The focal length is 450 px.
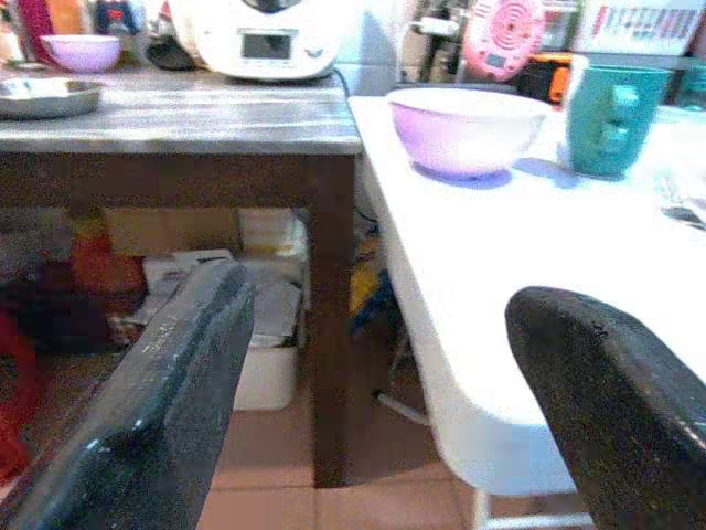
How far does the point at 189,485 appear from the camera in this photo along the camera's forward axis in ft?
0.220

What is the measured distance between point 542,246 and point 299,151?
32.1 centimetres

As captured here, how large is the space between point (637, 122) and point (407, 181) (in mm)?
205

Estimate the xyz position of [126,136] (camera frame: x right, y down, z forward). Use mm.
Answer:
(-271, -151, 520)

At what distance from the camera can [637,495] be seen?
65mm

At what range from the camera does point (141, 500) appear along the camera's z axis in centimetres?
5.6

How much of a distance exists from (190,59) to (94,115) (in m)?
0.493

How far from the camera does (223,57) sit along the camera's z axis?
2.765 ft

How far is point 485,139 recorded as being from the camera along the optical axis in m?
0.357

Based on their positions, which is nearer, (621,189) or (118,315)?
(621,189)

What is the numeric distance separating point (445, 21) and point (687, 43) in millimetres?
464

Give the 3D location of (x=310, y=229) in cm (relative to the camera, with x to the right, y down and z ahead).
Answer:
(-6.3, -4.9, 61.0)

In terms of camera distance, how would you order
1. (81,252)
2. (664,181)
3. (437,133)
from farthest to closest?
1. (81,252)
2. (664,181)
3. (437,133)

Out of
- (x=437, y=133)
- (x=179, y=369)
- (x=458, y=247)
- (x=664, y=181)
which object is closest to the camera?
(x=179, y=369)

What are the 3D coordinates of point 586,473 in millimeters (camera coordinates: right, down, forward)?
(39, 35, 75)

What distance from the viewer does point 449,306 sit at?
9.47 inches

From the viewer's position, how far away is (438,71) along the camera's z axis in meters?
0.919

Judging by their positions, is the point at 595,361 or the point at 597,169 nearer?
the point at 595,361

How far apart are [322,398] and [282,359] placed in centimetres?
25.5

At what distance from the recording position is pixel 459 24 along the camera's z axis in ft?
2.797

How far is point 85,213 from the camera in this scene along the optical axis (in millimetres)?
1107

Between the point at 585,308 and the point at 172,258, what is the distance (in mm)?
1165

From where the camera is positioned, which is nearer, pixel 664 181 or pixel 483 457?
pixel 483 457
